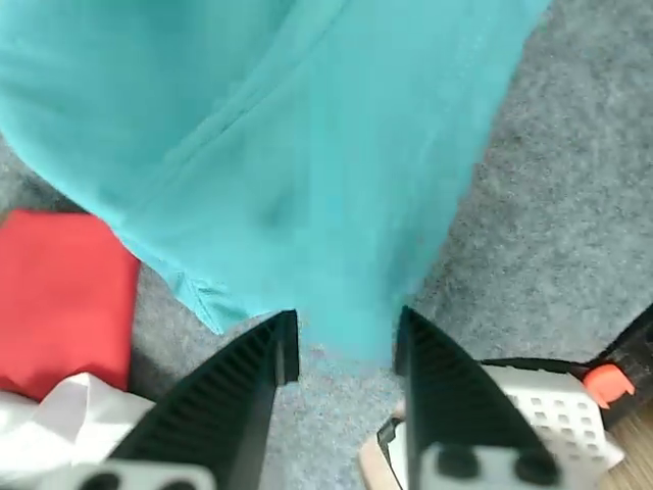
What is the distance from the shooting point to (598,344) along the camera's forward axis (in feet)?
0.71

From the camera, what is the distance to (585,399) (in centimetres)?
21.2

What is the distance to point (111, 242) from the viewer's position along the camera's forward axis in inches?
7.25

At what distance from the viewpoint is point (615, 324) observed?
0.21 meters

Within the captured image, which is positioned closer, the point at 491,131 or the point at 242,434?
the point at 242,434

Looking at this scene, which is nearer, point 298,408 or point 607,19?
point 607,19

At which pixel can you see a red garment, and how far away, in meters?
(60,296), 0.185 meters

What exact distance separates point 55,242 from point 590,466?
26.4cm

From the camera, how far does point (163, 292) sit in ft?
0.69

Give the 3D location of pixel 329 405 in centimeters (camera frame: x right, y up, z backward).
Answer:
(0.2, -7.9, -22.9)

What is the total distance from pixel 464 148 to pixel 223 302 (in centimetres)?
11.4

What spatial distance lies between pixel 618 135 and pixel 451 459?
0.540ft

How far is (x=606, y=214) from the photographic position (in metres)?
0.20

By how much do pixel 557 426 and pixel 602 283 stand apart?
0.231 ft

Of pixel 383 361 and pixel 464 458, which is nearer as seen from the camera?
pixel 464 458

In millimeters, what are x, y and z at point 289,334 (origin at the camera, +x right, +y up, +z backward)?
(-10, -24, -124)

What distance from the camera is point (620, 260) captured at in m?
0.20

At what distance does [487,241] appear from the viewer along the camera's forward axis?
0.20 metres
